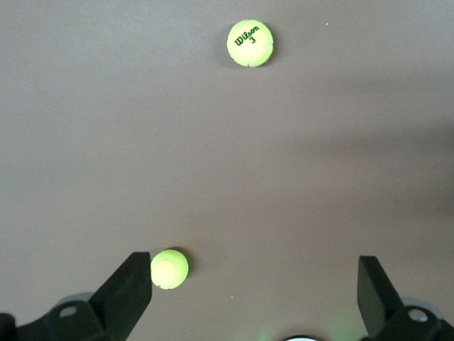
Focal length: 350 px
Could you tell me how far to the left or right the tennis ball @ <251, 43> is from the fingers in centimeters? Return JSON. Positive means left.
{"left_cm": 2.7}
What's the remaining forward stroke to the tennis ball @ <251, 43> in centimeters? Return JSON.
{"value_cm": 35.5}
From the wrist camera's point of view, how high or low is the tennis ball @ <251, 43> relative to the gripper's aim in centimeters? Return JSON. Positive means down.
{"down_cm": -17.3}
